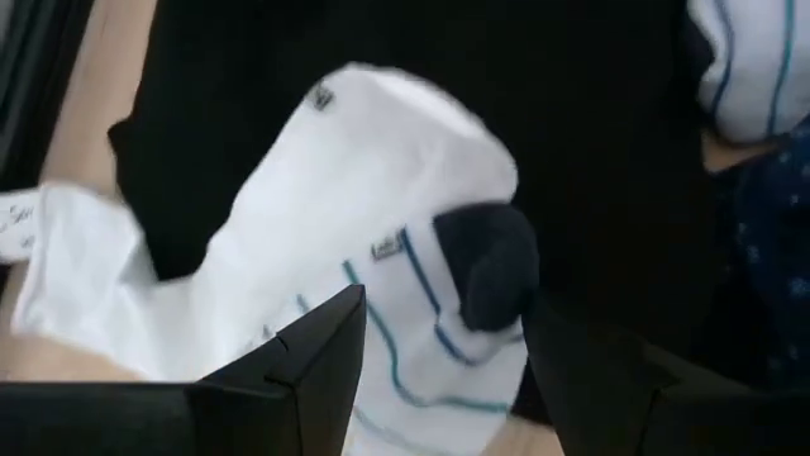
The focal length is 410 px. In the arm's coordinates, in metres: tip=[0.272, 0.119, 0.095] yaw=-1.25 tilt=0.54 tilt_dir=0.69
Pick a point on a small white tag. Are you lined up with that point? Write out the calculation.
Small white tag: at (18, 202)
Going straight down, the gripper lands at: (465, 300)
Offset right in the image ≈ -0.246 m
Offset up in the image ≈ 0.054 m
Image right, in the arm's axes = (cos(yaw), sin(yaw)) = (cos(-1.25), sin(-1.25)) = (0.315, -0.949)
Image up, in the arm's axes = (-sin(yaw), cos(yaw)) = (0.949, 0.315)
Move = offset right × image right + offset up × image up = -0.246 × (0.315, -0.949) + 0.054 × (0.949, 0.315) = (-0.026, 0.250) m
Goal = tip + move = (0.272, 0.119) + (-0.026, 0.250) = (0.246, 0.369) m
Distance to move = √((-0.026)² + 0.250²) = 0.251 m
Lined up (within 0.02 m)? 0.251 ≥ 0.02, so no
